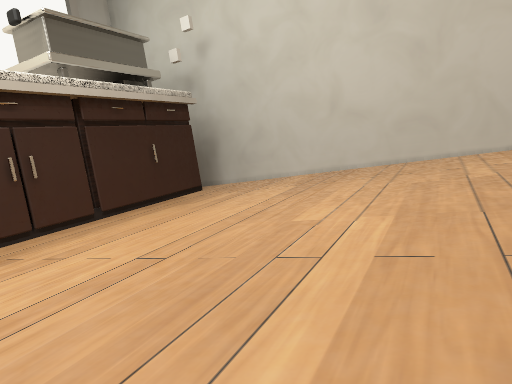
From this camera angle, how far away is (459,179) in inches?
71.09

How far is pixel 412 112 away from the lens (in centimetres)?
302.1

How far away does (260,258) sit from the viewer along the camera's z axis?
1.016m

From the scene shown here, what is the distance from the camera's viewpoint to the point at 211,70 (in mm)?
3794

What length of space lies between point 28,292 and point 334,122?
2.800 metres

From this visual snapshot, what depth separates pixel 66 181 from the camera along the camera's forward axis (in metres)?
2.312

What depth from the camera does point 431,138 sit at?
2991 millimetres

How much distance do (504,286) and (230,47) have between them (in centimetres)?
348.9

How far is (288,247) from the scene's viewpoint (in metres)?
1.081

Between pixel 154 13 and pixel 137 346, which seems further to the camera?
pixel 154 13

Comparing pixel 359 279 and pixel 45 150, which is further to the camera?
pixel 45 150

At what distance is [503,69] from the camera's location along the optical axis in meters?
2.702

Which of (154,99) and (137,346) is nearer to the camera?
(137,346)

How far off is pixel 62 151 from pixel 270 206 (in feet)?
4.556

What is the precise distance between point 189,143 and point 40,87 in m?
1.467

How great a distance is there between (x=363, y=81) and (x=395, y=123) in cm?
45.2

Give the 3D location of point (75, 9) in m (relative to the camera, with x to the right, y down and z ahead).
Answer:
(-1.815, -1.835, 3.698)

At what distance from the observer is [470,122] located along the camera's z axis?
2.851 m

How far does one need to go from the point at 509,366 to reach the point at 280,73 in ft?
10.877

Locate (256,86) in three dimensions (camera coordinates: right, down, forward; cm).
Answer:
(0.5, -103.3, 360.0)

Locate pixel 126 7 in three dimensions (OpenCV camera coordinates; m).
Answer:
(-1.460, -2.080, 4.144)

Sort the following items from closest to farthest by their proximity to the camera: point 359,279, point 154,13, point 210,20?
point 359,279 < point 210,20 < point 154,13

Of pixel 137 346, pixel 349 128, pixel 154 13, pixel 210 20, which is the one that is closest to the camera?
pixel 137 346
